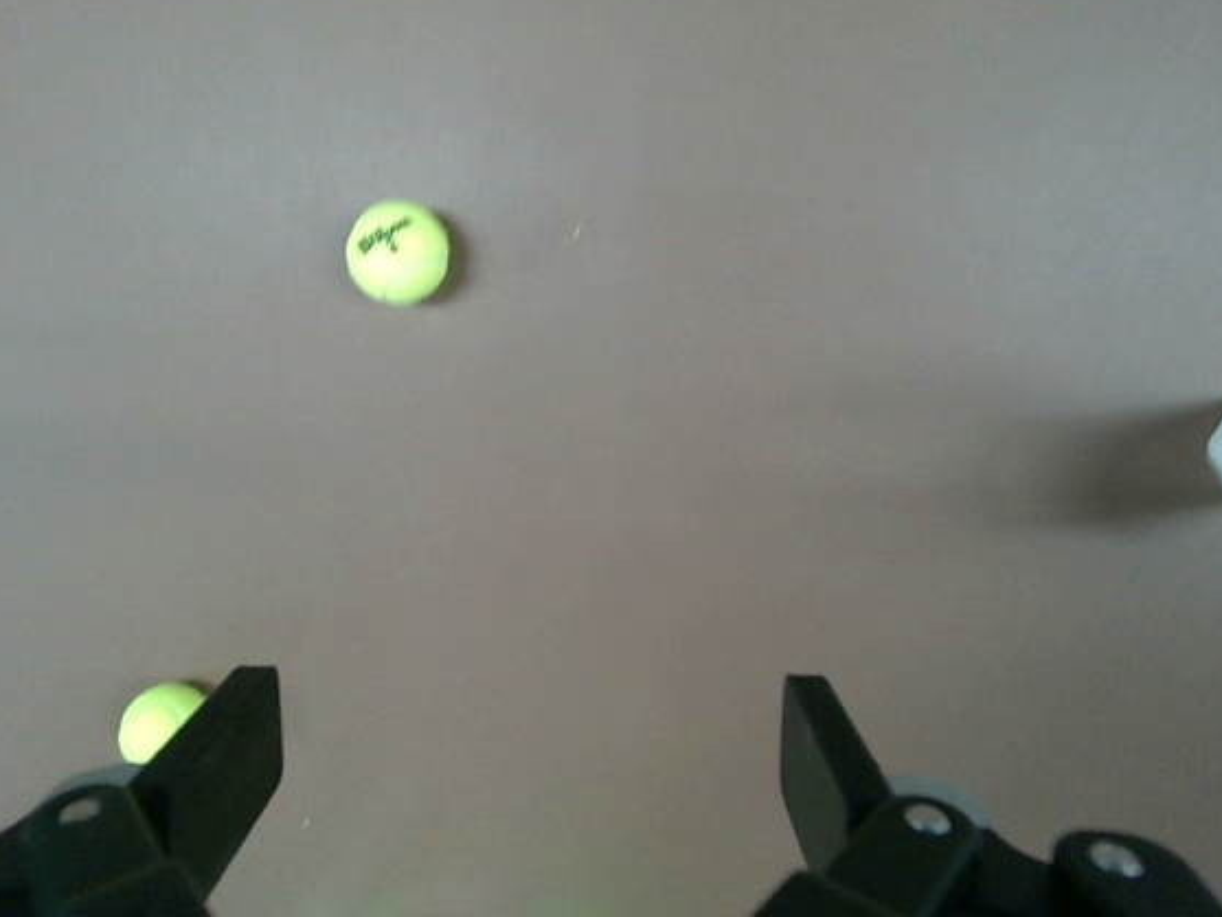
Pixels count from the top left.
The ball at (x=395, y=248) measures 7 cm across.
